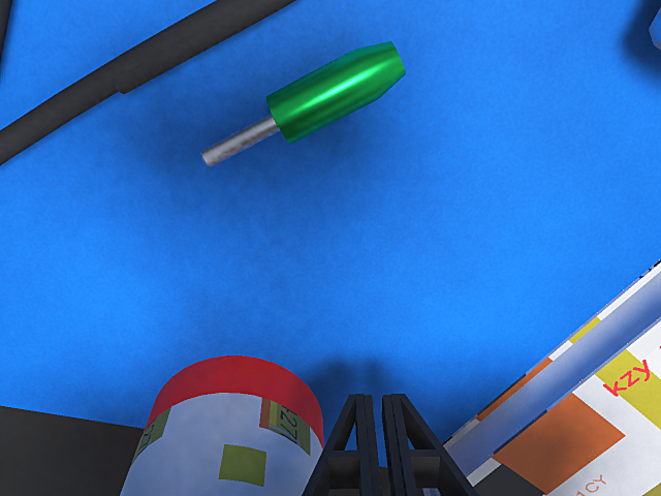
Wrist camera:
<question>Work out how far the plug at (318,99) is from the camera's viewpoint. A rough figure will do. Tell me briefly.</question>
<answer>11 centimetres, roughly.</answer>
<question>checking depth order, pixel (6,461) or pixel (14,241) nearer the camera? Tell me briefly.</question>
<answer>Pixel (14,241) is closer to the camera.</answer>
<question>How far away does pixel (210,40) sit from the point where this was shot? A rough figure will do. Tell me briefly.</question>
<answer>11 centimetres, roughly.</answer>
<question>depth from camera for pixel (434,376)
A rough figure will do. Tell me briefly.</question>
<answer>About 15 centimetres from the camera.</answer>
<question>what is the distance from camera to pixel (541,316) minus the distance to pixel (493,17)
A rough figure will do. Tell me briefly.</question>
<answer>Roughly 3 centimetres farther from the camera.</answer>
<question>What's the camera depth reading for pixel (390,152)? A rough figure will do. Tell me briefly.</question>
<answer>12 centimetres or so.</answer>
